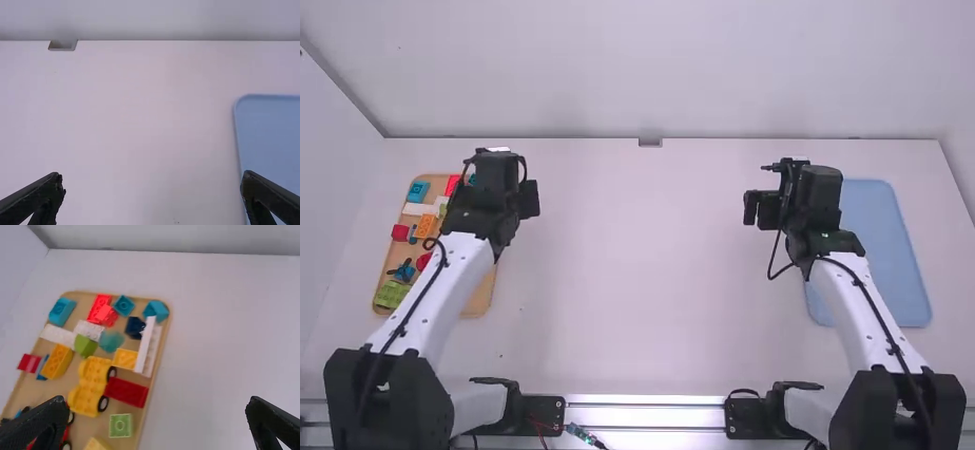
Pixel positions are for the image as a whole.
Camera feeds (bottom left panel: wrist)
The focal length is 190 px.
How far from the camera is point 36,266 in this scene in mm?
491

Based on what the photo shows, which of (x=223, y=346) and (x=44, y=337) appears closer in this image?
(x=223, y=346)

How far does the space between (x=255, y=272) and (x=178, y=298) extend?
0.489ft

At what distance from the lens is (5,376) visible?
394 mm

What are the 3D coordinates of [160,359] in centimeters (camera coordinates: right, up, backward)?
(1.8, -3.8, -32.1)

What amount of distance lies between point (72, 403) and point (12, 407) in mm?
158

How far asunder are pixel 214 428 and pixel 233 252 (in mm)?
345

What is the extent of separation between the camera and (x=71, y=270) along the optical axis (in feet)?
1.530

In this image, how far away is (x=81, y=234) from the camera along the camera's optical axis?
0.460 m

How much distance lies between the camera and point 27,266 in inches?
18.50

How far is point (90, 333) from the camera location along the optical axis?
0.365 meters

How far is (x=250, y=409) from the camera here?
0.089 m

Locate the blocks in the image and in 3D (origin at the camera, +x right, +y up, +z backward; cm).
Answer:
(126, 392), at (-3.7, -8.6, -29.3)

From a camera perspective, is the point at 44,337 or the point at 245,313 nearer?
the point at 245,313

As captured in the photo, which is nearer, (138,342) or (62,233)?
(138,342)

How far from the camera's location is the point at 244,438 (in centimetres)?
24.9

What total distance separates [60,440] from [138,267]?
1.259 feet

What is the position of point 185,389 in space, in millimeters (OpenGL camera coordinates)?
(56, -83, -292)
